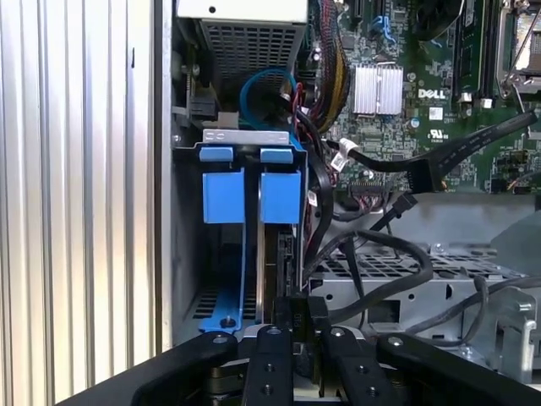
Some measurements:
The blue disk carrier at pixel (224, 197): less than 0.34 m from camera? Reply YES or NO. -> YES.
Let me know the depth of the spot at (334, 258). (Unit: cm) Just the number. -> 28.6
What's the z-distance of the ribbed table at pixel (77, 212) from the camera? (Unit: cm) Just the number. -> 32.1
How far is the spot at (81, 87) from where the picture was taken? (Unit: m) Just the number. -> 0.314
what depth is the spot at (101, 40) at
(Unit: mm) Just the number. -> 312
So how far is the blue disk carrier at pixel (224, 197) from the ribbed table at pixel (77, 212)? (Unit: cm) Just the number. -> 22.2
